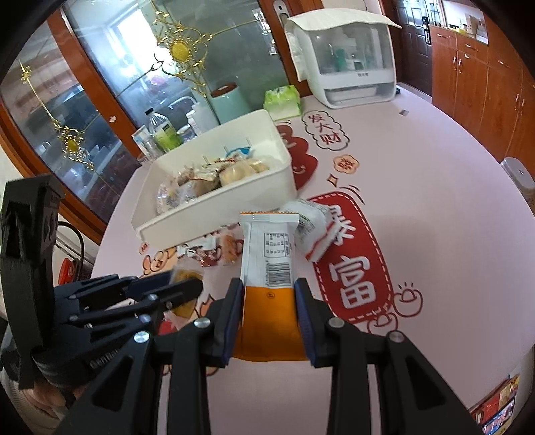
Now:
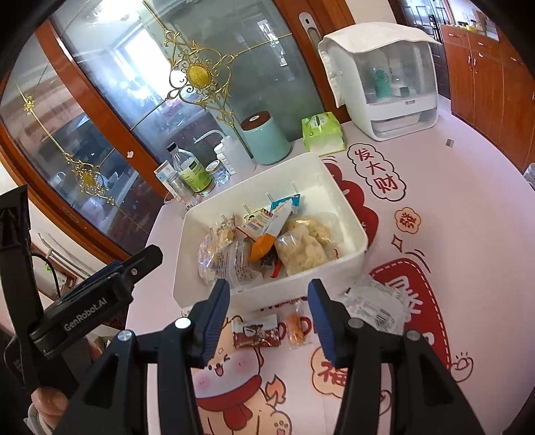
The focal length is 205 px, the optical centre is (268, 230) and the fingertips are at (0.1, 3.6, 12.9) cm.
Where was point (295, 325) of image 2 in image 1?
[229, 243]
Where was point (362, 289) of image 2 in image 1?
[287, 205]
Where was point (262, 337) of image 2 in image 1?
[201, 256]
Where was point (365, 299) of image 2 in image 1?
[289, 211]
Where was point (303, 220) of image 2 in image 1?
[247, 161]
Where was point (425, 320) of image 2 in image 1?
[359, 245]
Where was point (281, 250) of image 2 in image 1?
[223, 180]
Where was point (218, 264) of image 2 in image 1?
[173, 198]
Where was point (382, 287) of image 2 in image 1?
[305, 201]
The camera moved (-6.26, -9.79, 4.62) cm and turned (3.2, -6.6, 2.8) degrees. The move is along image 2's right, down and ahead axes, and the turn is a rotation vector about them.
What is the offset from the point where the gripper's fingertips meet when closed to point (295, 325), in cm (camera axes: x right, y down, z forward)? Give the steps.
Same point in image 1: (229, 243)
Lens distortion: too large to triangulate
Depth ≈ 27.8 cm
Right of the camera ≈ 4.0 cm
Down from the camera ≈ 14.0 cm
From the fingertips = (right, down, depth) - fingertips = (4.0, 14.0, 27.8) - (0.1, 3.6, 12.9) = (3.9, 10.4, 14.9) cm
Between the fingers? no
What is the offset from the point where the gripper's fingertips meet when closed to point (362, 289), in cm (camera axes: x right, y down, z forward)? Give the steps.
Same point in image 1: (287, 205)
Lens distortion: too large to triangulate
Depth ≈ 22.9 cm
Right of the camera ≈ 11.7 cm
Down from the camera ≈ 7.4 cm
From the fingertips = (right, down, depth) - fingertips = (11.7, 7.4, 22.9) - (0.1, 3.6, 12.9) = (11.6, 3.8, 10.0) cm
Between the fingers? no
